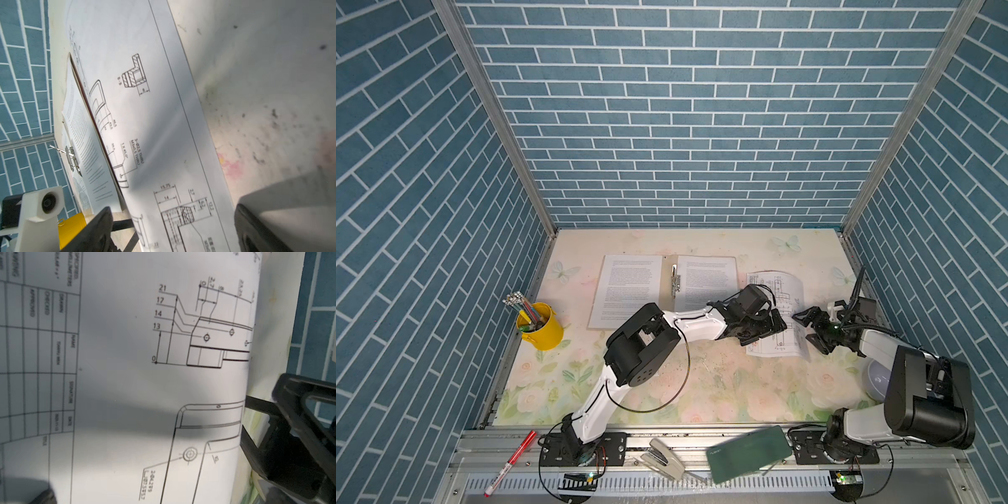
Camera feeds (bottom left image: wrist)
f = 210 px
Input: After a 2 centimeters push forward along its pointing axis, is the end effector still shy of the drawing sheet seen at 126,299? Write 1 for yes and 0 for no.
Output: 1
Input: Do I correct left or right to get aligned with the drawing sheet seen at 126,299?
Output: Easy: left.
